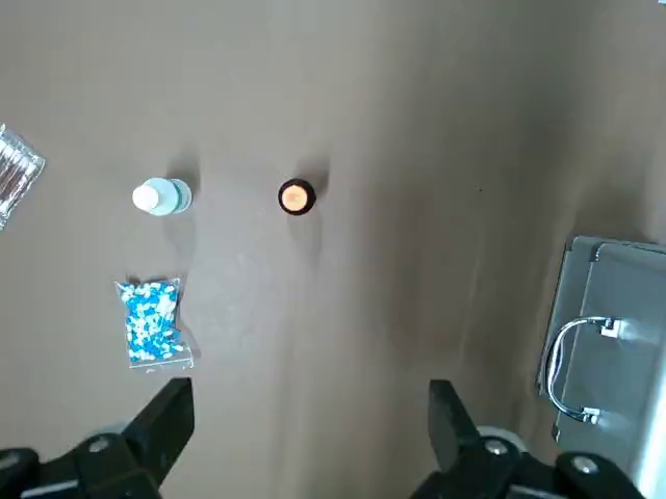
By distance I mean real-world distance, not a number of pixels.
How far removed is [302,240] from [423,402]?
0.308m

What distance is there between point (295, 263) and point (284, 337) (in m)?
0.111

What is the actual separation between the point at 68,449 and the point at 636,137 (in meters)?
0.945

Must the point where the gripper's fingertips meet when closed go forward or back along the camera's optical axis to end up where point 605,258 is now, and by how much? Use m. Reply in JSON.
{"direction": "forward", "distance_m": 0.295}

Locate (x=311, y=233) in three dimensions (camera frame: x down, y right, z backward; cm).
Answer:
(-3.1, -3.2, -56.5)

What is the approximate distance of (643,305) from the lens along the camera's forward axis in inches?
14.60

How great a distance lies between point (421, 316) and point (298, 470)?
1.017 feet

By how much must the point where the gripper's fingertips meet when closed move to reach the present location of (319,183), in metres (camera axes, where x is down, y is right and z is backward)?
(-0.149, -0.012, -0.398)

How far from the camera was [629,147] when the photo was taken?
1.829ft

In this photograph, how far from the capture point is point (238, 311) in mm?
581

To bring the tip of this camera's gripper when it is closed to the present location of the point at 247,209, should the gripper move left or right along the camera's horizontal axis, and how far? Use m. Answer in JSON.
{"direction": "left", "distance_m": 0.112}

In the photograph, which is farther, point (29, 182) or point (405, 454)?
point (405, 454)

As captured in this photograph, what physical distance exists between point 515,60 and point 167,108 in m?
0.468

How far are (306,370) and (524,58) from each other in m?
0.529

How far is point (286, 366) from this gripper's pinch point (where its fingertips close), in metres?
0.460

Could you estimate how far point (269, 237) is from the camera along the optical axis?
1.851 feet

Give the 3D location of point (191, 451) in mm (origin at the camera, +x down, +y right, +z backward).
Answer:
(302, -219, -615)

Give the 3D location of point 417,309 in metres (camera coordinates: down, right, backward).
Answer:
(0.079, 0.121, -0.588)

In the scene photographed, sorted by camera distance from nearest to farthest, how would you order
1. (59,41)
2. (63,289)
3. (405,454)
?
(59,41) → (63,289) → (405,454)

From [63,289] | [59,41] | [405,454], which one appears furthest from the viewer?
[405,454]

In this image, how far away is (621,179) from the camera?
0.565m

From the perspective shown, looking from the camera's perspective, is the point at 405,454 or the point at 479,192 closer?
the point at 479,192

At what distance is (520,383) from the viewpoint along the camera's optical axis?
24.13 inches

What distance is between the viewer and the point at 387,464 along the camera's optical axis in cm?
62.9

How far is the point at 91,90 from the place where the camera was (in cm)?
52.5

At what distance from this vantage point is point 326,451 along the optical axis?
62.2cm
